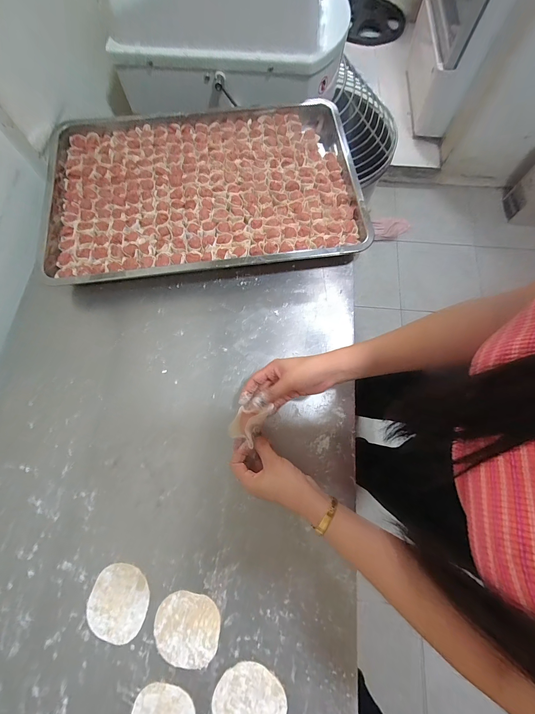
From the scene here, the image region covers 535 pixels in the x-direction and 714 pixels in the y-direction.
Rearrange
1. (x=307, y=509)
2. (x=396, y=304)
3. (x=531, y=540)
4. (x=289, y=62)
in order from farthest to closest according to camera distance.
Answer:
(x=396, y=304), (x=289, y=62), (x=307, y=509), (x=531, y=540)

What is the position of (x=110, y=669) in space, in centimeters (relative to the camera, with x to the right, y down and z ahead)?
(-20.1, 40.1, 37.3)

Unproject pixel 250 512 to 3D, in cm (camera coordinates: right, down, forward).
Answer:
(-2.5, 22.8, 42.6)

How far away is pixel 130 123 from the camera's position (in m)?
0.619

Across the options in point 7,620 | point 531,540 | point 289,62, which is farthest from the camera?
point 289,62

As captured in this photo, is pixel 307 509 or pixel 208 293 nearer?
pixel 307 509

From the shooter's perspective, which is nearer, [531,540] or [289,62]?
[531,540]

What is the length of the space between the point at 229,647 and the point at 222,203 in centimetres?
70.3

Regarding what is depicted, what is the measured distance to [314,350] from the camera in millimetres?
506

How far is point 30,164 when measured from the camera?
59.1 centimetres

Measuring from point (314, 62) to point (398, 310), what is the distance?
40.78 inches

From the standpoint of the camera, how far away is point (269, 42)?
2.496 ft

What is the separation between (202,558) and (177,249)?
1.642ft

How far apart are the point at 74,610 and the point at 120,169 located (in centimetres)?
74.5

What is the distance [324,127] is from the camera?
63.4 centimetres

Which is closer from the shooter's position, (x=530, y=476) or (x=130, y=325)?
(x=530, y=476)

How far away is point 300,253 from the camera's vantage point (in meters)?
0.508

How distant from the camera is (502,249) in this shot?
1.477 meters

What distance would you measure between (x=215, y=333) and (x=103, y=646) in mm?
457

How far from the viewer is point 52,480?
0.441 m

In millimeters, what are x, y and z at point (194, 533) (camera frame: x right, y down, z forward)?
(-107, 256, 422)

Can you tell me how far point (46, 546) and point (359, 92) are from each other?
55.82 inches

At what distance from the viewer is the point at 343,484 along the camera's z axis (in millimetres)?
438
